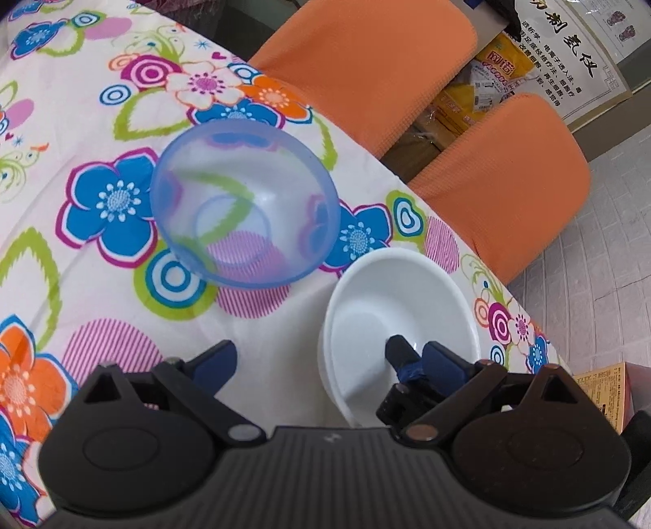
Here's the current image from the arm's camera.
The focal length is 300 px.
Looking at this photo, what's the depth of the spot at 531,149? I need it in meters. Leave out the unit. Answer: 0.548
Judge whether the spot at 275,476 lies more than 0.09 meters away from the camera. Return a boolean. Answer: False
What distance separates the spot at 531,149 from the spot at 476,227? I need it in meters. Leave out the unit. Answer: 0.243
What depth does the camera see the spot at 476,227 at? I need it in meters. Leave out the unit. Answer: 0.694
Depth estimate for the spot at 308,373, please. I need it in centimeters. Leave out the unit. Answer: 17.0
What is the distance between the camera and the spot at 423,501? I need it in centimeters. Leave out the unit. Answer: 4.0
